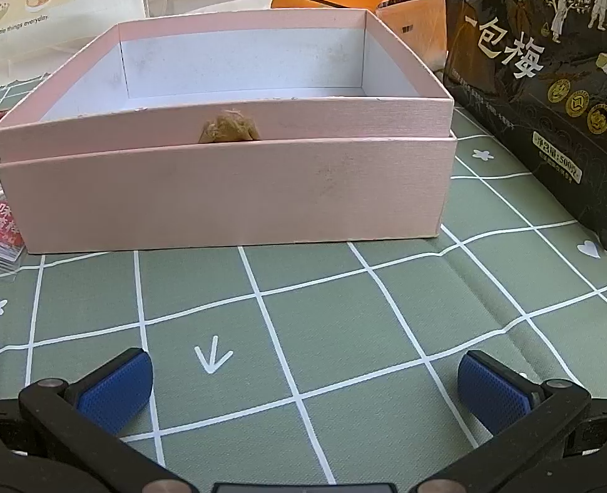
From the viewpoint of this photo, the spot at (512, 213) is 0.225 metres away.
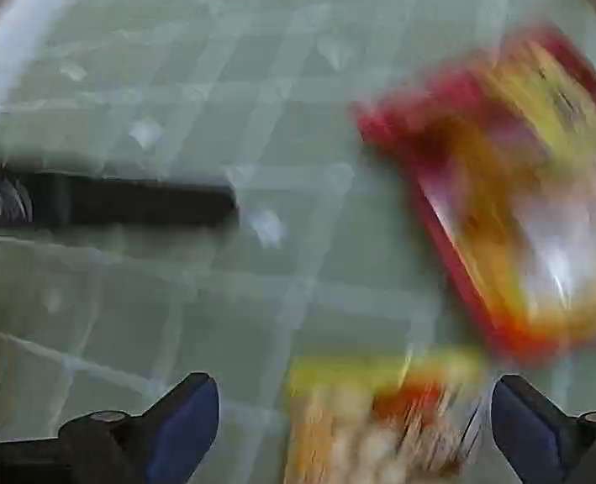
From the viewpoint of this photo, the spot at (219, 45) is 0.323 metres away.
